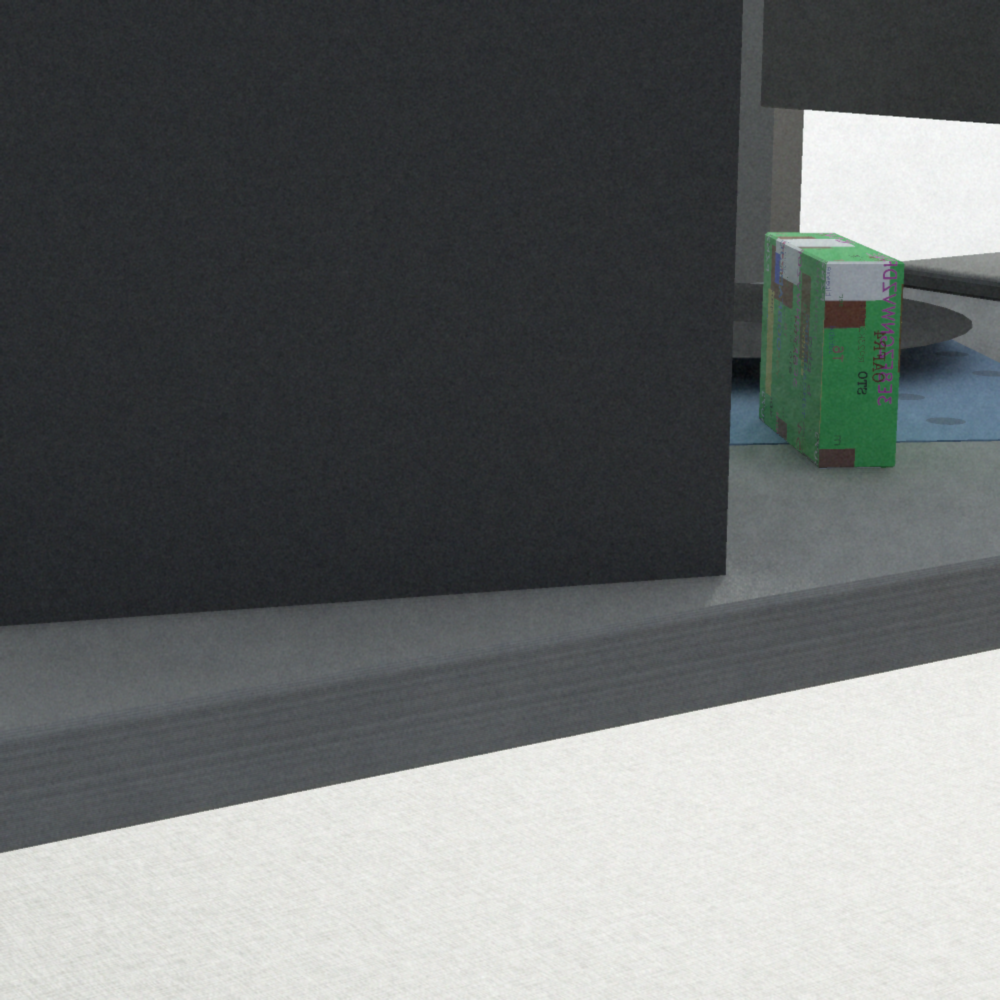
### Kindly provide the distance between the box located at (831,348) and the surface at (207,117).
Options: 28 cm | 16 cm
28 cm

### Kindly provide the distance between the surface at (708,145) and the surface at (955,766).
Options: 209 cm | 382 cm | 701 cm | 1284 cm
209 cm

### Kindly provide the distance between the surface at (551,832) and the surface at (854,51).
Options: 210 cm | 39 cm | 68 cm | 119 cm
119 cm

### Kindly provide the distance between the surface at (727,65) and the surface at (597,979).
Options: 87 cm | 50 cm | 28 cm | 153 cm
153 cm

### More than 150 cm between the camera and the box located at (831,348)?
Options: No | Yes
No

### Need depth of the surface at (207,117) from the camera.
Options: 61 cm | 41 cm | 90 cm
61 cm

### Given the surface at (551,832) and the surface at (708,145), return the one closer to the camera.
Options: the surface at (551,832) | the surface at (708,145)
the surface at (708,145)

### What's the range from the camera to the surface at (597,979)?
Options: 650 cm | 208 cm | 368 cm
208 cm

